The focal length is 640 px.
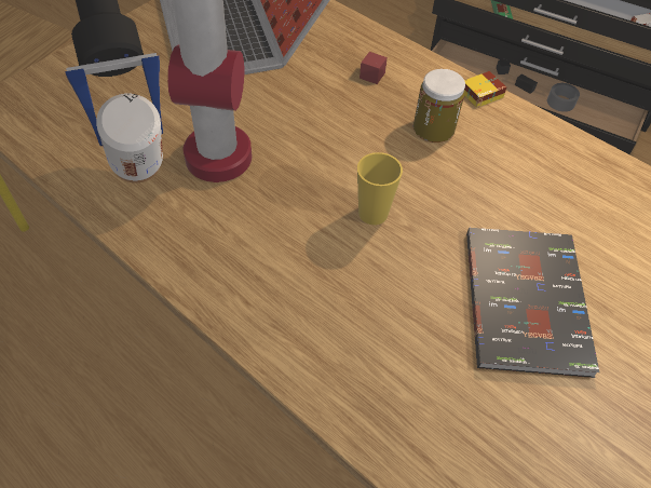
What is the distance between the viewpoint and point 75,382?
5.448ft

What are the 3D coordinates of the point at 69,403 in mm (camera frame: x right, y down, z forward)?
(-657, 409, 1627)

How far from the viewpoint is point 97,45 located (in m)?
0.710

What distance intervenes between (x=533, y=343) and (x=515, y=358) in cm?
3.9

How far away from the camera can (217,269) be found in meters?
1.020

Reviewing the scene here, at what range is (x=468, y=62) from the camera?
2464 millimetres

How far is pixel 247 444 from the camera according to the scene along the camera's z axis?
1583mm

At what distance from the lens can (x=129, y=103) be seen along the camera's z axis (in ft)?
2.217

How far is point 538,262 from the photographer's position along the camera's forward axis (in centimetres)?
102.7

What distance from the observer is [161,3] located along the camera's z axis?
4.667 ft

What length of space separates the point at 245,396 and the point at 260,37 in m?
0.887

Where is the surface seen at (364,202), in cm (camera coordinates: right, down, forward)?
(6.3, -6.7, 104.1)

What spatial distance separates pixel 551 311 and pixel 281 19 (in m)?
0.800

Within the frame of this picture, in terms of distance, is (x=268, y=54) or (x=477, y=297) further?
(x=268, y=54)

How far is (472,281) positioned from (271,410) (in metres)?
0.814

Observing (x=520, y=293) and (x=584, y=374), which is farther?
(x=520, y=293)

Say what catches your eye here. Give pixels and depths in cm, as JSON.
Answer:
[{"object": "laptop", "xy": [272, 0], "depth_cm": 138.1}, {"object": "block", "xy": [373, 67], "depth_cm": 127.1}, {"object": "box", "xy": [484, 89], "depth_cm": 125.7}, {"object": "jar", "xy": [438, 105], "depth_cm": 112.6}]
